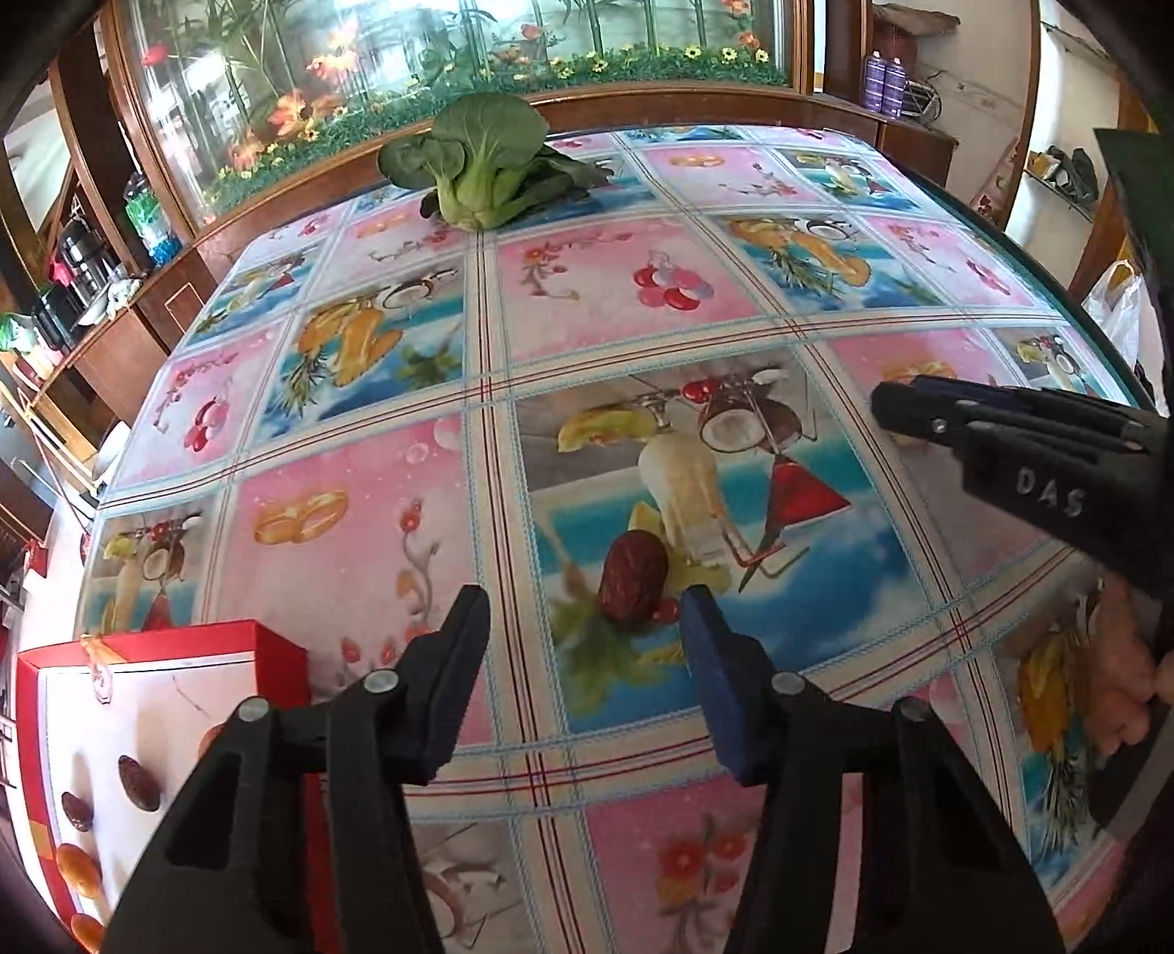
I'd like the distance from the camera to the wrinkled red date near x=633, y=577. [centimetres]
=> 12.4 centimetres.
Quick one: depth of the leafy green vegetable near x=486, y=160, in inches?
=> 9.6 inches.
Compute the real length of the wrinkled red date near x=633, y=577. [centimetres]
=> 2.8 centimetres.
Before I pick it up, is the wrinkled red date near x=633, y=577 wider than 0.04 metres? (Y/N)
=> N.
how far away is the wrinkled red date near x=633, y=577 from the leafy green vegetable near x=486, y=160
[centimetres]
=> 28.3 centimetres.
